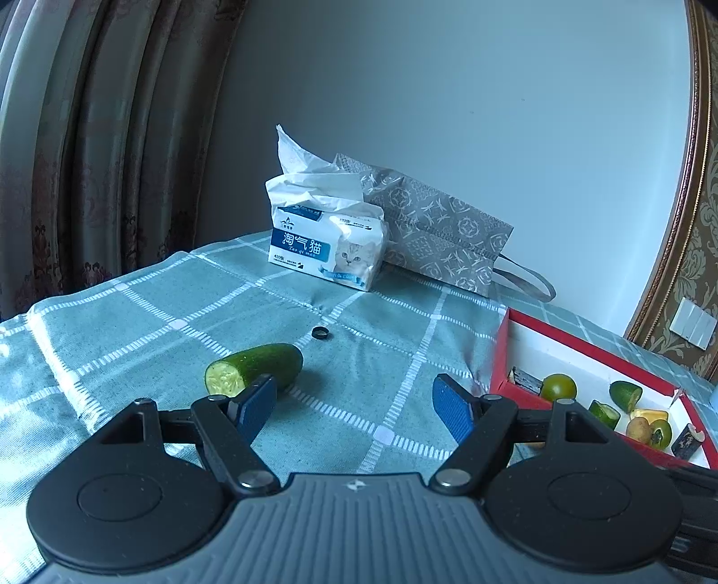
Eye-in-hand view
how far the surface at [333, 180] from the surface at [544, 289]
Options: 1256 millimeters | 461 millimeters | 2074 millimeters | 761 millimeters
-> 461 millimeters
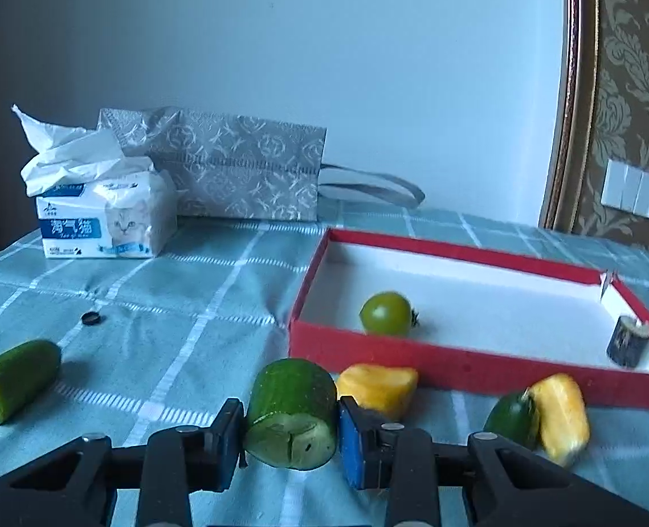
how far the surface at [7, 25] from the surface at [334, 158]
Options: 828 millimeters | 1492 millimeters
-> 828 millimeters
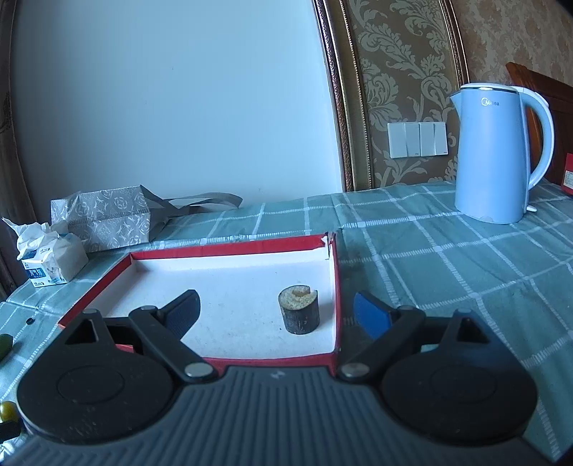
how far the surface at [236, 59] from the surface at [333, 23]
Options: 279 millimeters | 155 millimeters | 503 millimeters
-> 279 millimeters
